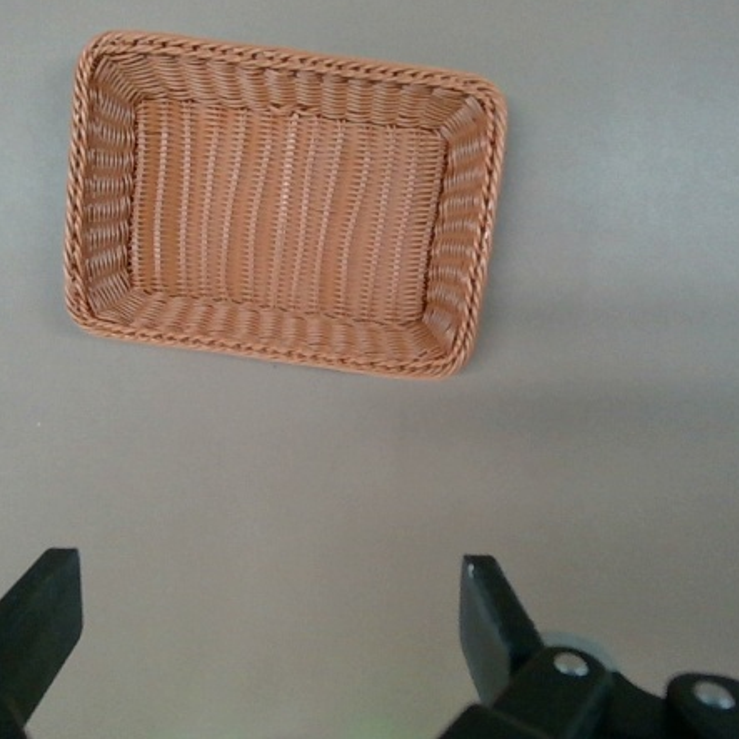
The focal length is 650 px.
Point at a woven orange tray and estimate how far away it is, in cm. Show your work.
Position in the image: (279, 204)
Opposite edges: (71, 177), (491, 233)
Apparent size = √((491 − 71)² + (233 − 177)²) = 424 px
Physical size ≈ 34.3 cm
Distance from the camera = focal length × physical size ÷ apparent size = 650 × 34.3 ÷ 424 = 52.6 cm
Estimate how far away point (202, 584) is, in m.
0.650
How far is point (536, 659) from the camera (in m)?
0.109
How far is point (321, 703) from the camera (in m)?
0.669
